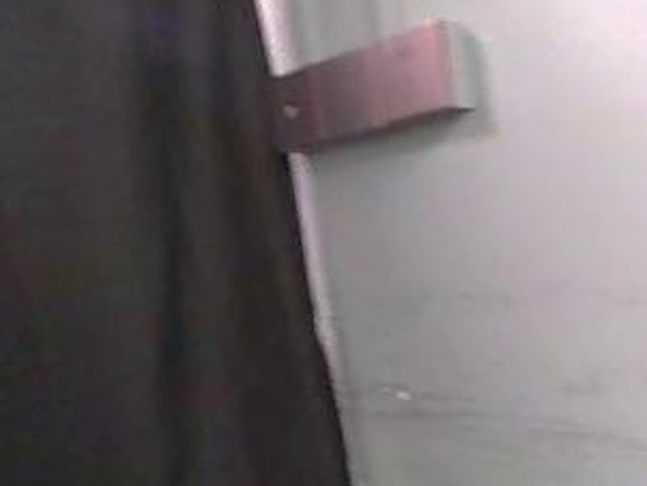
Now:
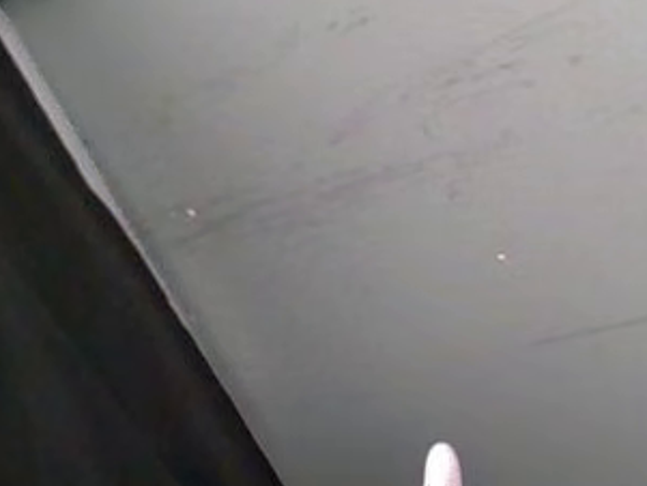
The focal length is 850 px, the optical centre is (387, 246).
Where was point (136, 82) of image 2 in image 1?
[399, 267]
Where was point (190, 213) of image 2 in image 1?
[402, 396]
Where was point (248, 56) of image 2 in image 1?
[513, 287]
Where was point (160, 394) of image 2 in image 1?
out of view
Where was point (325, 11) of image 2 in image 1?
[603, 278]
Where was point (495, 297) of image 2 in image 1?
out of view
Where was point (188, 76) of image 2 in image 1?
[449, 281]
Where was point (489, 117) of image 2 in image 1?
out of view
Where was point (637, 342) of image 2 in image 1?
out of view
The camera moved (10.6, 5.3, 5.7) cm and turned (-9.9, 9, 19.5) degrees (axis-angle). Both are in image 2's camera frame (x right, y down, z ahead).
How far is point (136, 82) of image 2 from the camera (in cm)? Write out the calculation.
In image 1: (399, 267)
Lens distortion: small
With the camera's turn undone = (399, 267) rotated by (9.9, -9, -19.5) degrees = (248, 139)
Shift in x = 248 - 136 = 112 px
Pixels from centre = 248 - 387 = -139 px
Depth = (focal length * move right - pixels from centre * move ahead) / shift = (850 * 10.6 - (-139) * 5.7) / 112 = (9010 - (-792.3)) / 112 = 9802.3 / 112 = 87.5 cm
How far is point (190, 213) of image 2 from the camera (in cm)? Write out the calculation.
In image 1: (402, 396)
Lens distortion: small
With the camera's turn undone = (402, 396) rotated by (9.9, -9, -19.5) degrees = (295, 260)
Shift in x = 295 - 190 = 105 px
Pixels from centre = 295 - 387 = -92 px
Depth = (focal length * move right - pixels from centre * move ahead) / shift = (850 * 10.6 - (-92) * 5.7) / 105 = (9010 - (-524.4)) / 105 = 9534.4 / 105 = 90.8 cm
